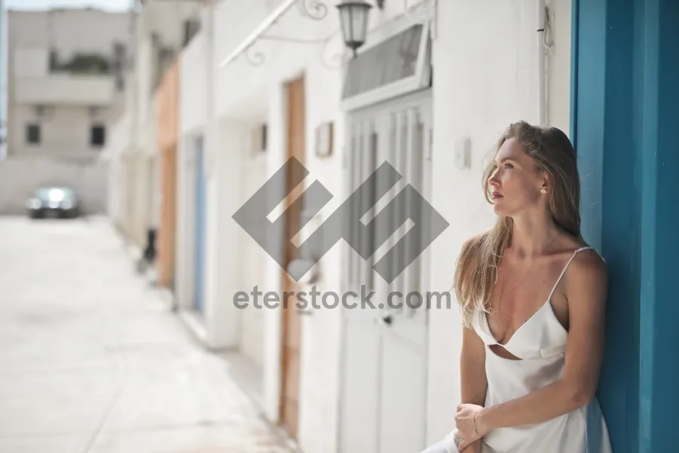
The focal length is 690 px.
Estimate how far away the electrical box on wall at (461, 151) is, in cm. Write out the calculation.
Endpoints: (462, 138), (462, 169)
Real size ≈ 11.3 cm
Size in the image = 169 - 138 = 31 px
Distance from the camera = focal length * real size / size in the image = 690 * 11.3 / 31 = 251.5 cm
